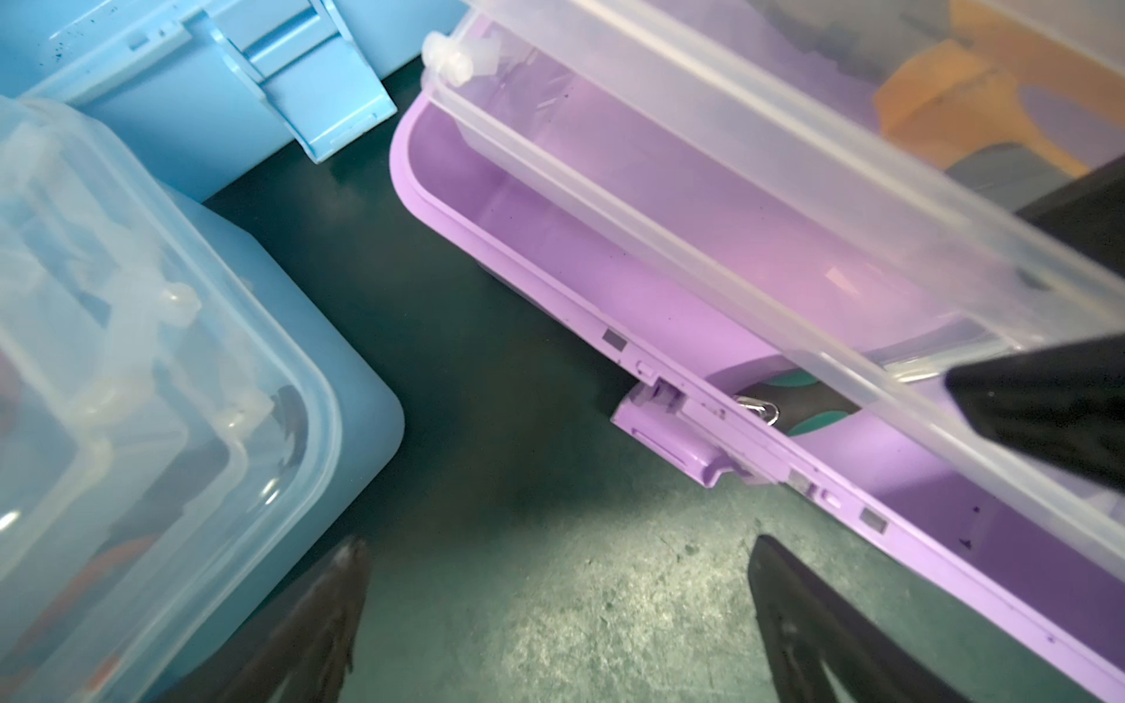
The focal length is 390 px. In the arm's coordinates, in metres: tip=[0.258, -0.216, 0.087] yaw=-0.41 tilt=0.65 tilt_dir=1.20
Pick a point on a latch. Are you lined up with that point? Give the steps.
Latch: at (670, 448)
Spot straight below the gripper: (565, 500)
Error right in the picture ≈ 0.044 m
Error up in the picture ≈ 0.021 m
Picture right, in the arm's axes = (cos(yaw), sin(yaw)) = (cos(-0.41), sin(-0.41)) = (0.917, -0.399)
Picture up, in the arm's axes = (-sin(yaw), cos(yaw)) = (0.399, 0.917)
Move = error right × picture right + error up × picture up = 0.044 × (0.917, -0.399) + 0.021 × (0.399, 0.917) = (0.049, 0.002) m
New position = tip + move = (0.258, -0.216) + (0.049, 0.002) = (0.307, -0.214) m
Length of the move = √(0.049² + 0.002²) = 0.049 m
Lined up (within 0.02 m)? 0.049 ≥ 0.02, so no
